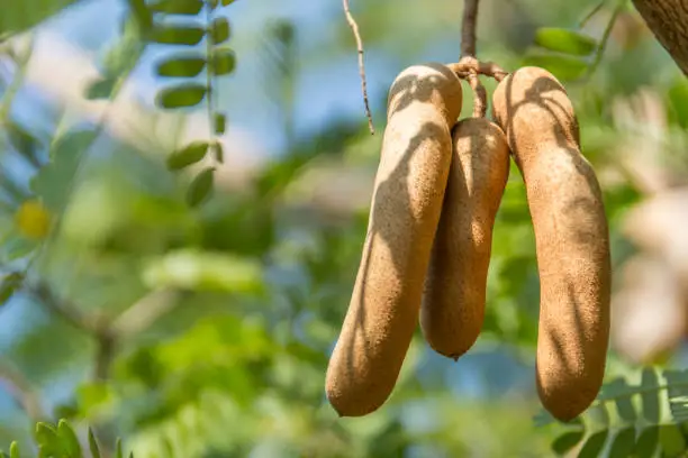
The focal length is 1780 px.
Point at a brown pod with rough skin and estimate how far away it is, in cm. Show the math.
Position in the image: (397, 239)
Opposite edges: (356, 414), (437, 64)
Size in the image = √((437 - 356)² + (414 - 64)²) = 359 px
Physical size ≈ 11.8 cm
Distance from the camera = focal length · physical size / size in the image = 1780 · 11.8 / 359 = 58.5 cm
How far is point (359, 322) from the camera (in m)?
0.578
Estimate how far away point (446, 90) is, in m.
0.635
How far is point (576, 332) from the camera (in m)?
0.573
